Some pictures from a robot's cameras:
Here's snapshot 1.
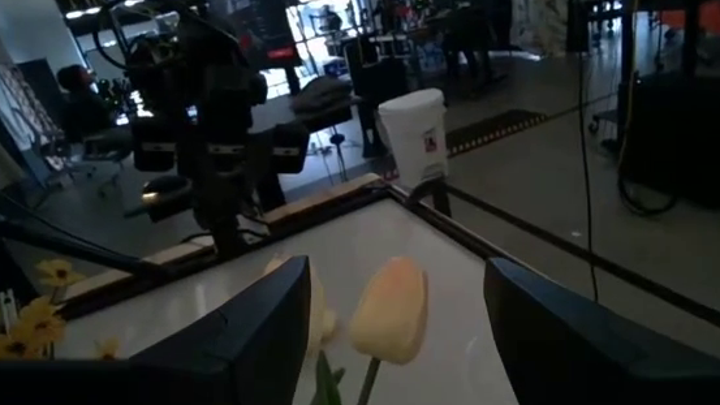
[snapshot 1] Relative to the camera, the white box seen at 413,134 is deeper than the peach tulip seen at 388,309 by 9 feet.
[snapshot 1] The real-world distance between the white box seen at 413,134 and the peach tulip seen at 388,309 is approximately 9 feet.
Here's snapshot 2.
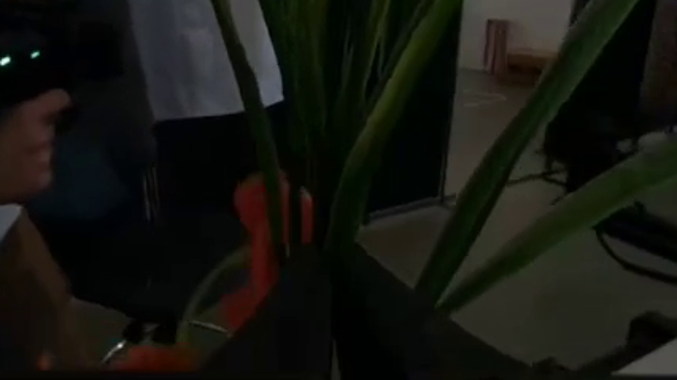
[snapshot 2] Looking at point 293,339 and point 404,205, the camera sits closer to point 293,339.
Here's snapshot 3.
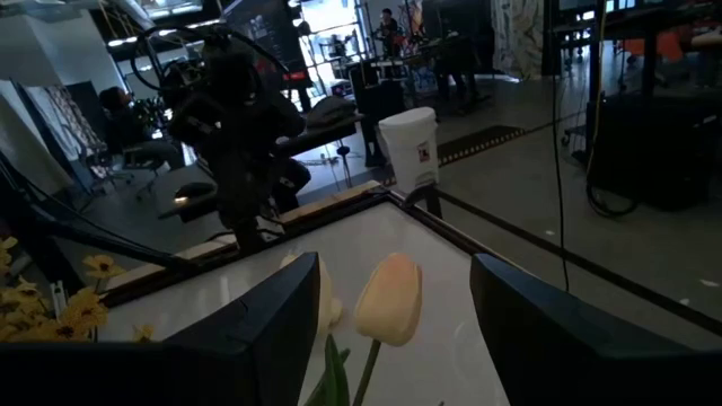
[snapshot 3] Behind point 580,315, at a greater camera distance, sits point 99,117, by 15 feet.
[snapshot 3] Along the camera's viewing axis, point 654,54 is 8 feet out.
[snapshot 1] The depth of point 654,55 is 11 feet.
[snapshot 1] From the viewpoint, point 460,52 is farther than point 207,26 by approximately 15 feet.
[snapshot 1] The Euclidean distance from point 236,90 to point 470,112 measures 14 feet.
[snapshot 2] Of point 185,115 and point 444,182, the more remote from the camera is point 444,182.
